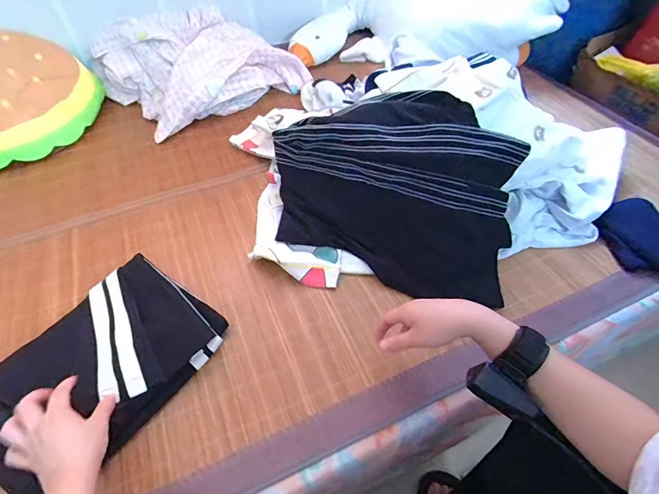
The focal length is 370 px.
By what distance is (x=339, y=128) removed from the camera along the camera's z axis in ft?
2.151

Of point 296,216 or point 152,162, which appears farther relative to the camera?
point 152,162

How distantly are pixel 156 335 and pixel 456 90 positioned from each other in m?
0.665

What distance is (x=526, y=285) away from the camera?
0.642 metres

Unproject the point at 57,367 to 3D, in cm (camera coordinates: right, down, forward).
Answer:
(-38.5, 17.0, 52.3)

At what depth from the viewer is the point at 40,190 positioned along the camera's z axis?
2.650 ft

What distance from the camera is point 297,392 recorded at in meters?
0.531

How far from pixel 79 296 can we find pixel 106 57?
675 mm

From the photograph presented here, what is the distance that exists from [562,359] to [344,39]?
1064 millimetres

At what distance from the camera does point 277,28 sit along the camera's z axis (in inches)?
45.36

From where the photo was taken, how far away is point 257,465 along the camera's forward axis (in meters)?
0.476

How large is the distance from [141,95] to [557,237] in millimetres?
1030

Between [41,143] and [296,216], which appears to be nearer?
[296,216]

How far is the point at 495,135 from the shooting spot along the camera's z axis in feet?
1.987

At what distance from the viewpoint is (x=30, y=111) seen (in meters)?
0.836

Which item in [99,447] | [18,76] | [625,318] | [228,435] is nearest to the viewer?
[99,447]

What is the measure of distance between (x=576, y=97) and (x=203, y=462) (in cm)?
123.6

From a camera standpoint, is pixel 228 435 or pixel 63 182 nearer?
pixel 228 435

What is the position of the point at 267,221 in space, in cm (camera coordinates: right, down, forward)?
(-12.1, -4.9, 72.0)

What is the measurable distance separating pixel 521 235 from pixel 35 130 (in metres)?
1.049

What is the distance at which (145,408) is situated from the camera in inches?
19.72

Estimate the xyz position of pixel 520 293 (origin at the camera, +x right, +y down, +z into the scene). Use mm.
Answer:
(325, 80, 629)

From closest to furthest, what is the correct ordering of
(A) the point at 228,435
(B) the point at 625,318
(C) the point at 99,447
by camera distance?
1. (C) the point at 99,447
2. (A) the point at 228,435
3. (B) the point at 625,318
